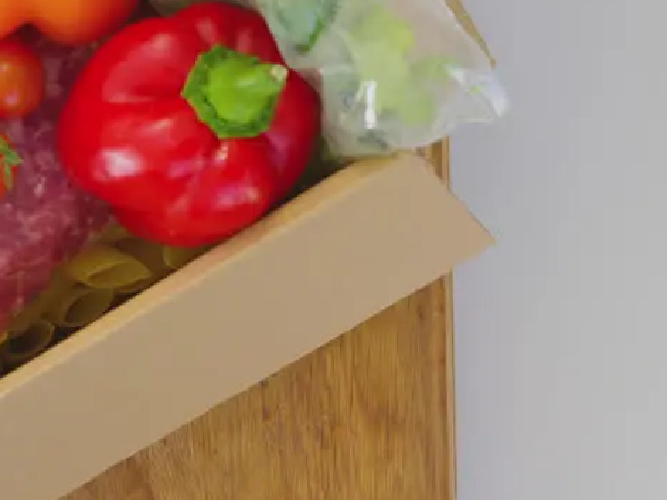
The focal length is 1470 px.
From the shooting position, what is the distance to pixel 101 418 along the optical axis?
1.92 ft

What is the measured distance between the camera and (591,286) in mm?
716

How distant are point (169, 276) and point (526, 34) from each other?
0.76 feet

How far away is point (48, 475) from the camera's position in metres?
0.60

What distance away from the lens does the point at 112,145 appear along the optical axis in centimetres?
59

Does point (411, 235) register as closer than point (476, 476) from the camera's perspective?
Yes

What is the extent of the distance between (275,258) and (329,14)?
0.10 meters

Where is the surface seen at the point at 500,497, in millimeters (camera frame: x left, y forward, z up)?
(-83, 735, -123)

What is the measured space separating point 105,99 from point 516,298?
0.23 m

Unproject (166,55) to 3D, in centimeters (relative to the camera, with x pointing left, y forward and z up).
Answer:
(7, 59, 8)

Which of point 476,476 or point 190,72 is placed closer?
point 190,72

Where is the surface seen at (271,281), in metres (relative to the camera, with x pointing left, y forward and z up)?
(0.02, 0.56, -0.01)

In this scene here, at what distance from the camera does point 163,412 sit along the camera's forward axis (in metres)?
0.59

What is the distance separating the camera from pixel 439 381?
67 cm

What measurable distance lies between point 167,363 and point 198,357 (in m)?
0.01

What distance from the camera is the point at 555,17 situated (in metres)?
0.70

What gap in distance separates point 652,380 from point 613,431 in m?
0.03

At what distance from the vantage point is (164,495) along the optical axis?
0.69 m

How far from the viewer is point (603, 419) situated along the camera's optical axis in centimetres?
72

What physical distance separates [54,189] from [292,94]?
11cm
